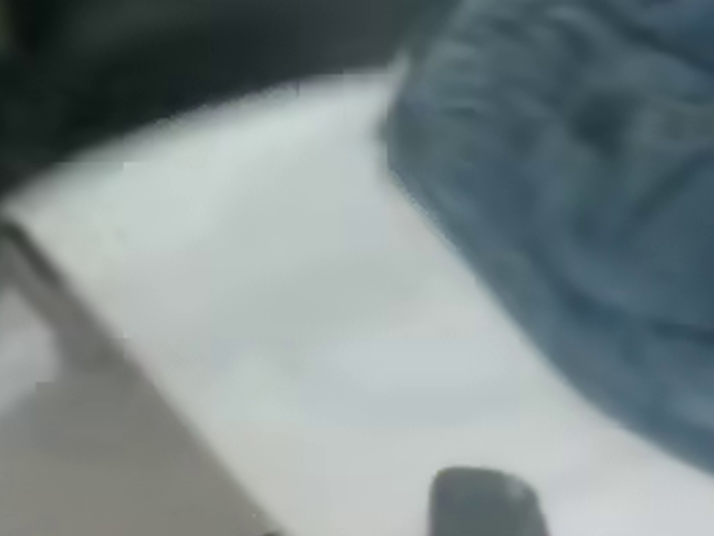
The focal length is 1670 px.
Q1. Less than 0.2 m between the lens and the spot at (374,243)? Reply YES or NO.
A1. NO

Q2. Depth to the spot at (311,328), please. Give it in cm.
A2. 51.6 cm

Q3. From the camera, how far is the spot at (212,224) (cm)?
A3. 54.5 cm

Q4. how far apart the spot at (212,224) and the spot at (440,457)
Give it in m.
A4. 0.117 m

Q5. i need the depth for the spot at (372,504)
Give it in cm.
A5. 49.8 cm

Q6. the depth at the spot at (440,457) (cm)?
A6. 48.2 cm

